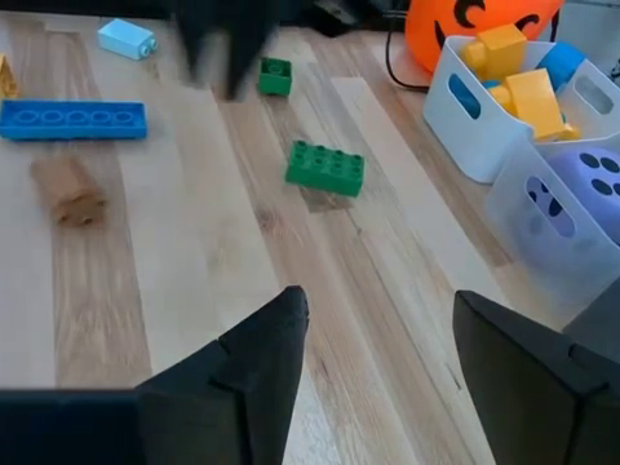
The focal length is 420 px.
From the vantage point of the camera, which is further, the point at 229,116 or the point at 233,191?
the point at 229,116

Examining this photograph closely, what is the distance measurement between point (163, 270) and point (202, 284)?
27 millimetres

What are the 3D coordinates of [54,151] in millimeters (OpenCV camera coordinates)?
(-189, -60, 326)

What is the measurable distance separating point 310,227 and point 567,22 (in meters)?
3.925

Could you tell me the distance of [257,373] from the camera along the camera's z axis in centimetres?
6.7

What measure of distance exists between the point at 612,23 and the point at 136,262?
4.534 metres

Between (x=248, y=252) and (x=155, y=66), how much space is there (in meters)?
0.231

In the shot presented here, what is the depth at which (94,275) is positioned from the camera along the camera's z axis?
0.272 metres

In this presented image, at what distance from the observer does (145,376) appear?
0.241 metres

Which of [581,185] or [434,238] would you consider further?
[434,238]

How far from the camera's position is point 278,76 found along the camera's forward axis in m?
0.410

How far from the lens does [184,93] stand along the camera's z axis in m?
0.399

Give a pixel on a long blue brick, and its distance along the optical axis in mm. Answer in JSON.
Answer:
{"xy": [71, 119], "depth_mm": 337}

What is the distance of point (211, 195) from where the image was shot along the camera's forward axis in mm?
331

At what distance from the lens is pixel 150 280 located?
0.277m

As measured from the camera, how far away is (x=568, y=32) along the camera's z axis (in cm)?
308.2

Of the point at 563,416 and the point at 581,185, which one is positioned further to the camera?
the point at 581,185

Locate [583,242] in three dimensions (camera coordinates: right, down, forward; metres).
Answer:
(0.199, 0.007, 0.290)

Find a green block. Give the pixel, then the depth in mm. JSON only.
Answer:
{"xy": [324, 169], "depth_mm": 347}
